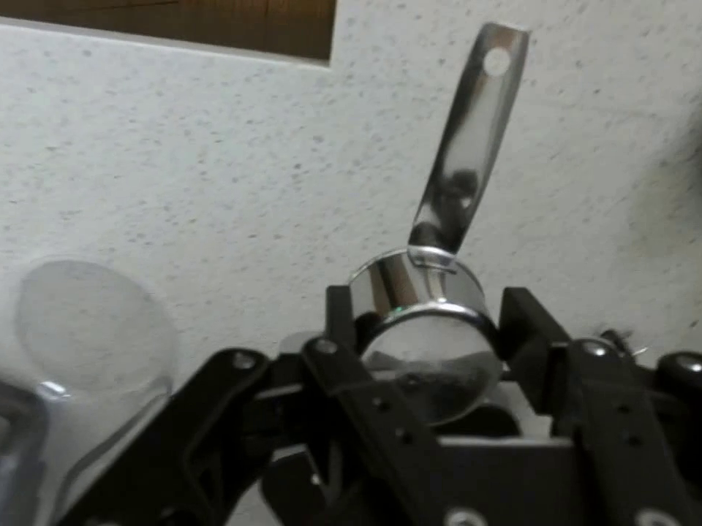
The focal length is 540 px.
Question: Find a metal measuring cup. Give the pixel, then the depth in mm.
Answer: x=424, y=291, 157 mm

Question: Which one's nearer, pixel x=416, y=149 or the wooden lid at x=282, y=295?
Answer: Not visible

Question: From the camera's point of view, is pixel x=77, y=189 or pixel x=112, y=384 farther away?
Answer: pixel x=112, y=384

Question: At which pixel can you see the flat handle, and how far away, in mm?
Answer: x=471, y=139, 161 mm

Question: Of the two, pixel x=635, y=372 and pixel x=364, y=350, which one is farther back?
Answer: pixel x=364, y=350

